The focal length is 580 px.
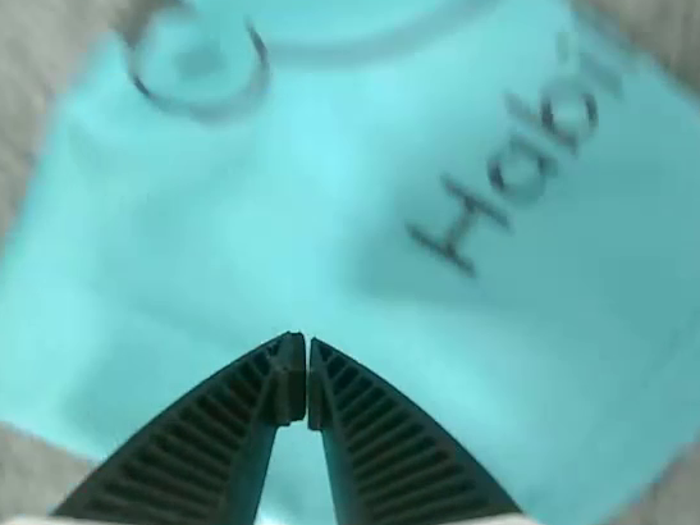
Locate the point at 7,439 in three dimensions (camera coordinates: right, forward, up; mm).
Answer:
(-109, 183, -56)

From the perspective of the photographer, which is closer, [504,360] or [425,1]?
[425,1]

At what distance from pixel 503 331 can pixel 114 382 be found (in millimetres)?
116

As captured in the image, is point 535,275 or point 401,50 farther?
point 535,275

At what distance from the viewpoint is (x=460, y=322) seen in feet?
0.538

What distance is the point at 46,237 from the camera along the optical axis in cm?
15.4

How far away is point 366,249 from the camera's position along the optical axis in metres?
0.155

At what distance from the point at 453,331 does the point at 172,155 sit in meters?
0.090

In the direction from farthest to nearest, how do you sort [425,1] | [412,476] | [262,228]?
[262,228] → [425,1] → [412,476]

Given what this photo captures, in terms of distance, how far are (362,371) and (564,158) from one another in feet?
0.248

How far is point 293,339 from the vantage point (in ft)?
0.429

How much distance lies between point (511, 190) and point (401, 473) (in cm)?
8.4

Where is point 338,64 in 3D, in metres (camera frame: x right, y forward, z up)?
(-0.003, 0.136, 0.047)

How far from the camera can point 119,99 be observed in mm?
139

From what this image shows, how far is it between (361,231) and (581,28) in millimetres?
70

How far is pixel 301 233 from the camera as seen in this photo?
153mm

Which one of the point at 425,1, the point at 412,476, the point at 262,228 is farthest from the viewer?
the point at 262,228

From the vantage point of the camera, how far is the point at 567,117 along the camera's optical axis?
14.1 cm

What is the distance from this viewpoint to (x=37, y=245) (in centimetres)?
15.5

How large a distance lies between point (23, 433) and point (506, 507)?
0.161 meters

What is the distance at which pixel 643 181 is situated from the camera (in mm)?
147

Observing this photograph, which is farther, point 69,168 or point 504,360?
point 504,360

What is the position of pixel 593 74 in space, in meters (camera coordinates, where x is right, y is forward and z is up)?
(0.057, 0.137, 0.044)
